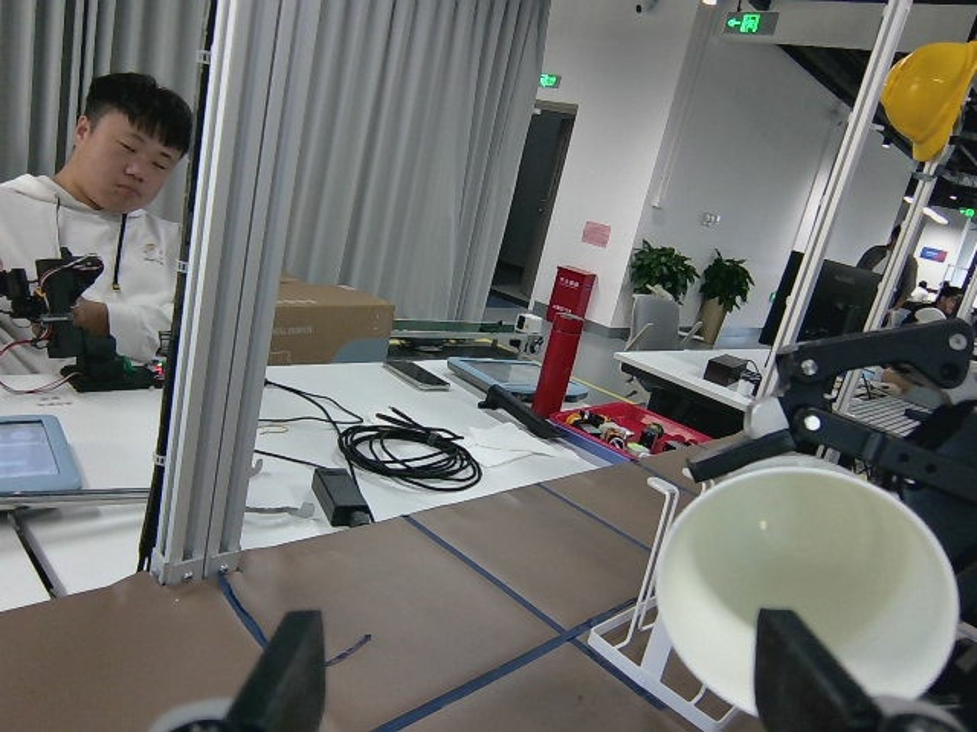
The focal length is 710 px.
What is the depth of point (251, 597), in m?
0.599
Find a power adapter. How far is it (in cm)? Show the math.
Pixel: (333, 487)
Opposite edges: (323, 507), (357, 487)
Size in the image = √((357 - 323)² + (507 - 487)²) = 39 px
True size ≈ 5.1 cm
Distance = focal length · true size / size in the image = 710 · 5.1 / 39 = 92.8 cm
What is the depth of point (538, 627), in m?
0.657
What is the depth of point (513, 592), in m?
0.704
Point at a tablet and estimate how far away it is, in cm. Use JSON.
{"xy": [35, 453], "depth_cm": 81.9}
